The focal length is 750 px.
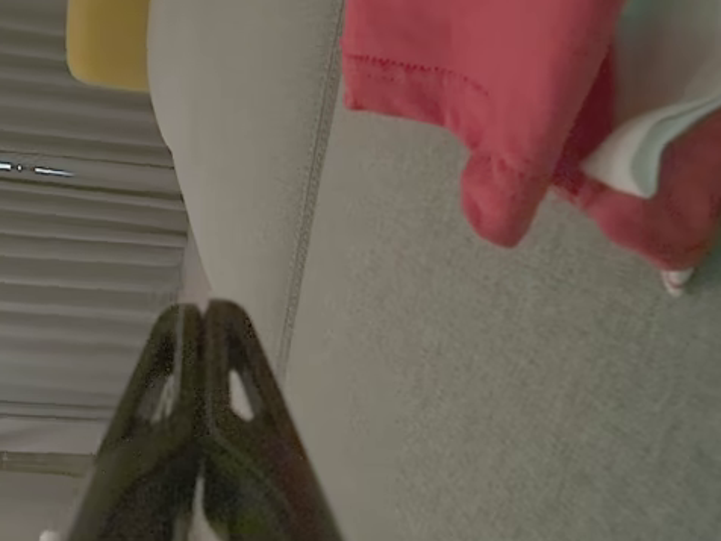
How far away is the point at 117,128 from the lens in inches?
140.06

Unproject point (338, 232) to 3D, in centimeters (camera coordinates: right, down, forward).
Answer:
(-1.1, -1.8, 36.4)

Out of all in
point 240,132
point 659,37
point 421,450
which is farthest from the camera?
point 240,132

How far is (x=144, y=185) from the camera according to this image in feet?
12.162

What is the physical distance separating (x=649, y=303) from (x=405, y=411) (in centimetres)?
11.3

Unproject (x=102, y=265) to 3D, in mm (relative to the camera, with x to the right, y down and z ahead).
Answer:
(-1364, -24, 3800)

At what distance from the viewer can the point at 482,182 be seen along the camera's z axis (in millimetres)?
170

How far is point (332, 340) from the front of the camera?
1.155 ft

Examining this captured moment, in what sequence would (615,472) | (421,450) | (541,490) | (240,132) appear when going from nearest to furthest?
(615,472), (541,490), (421,450), (240,132)

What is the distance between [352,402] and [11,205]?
3.687 m

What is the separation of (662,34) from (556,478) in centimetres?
10.5

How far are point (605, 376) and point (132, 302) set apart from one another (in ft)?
12.987

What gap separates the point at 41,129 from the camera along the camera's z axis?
3.443 metres

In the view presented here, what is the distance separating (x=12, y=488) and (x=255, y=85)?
11.192 ft

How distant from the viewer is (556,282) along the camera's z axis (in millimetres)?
203

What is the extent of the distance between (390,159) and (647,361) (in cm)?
15.7

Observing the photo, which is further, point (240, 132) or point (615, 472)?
point (240, 132)

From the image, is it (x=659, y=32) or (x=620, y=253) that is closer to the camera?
(x=659, y=32)

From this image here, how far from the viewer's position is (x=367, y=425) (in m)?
0.300

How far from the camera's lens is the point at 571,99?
15.1 centimetres

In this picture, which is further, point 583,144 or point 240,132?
point 240,132

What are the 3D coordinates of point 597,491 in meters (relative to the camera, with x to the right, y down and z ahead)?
(0.053, 0.050, 0.185)

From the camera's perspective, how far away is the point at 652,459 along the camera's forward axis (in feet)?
0.566
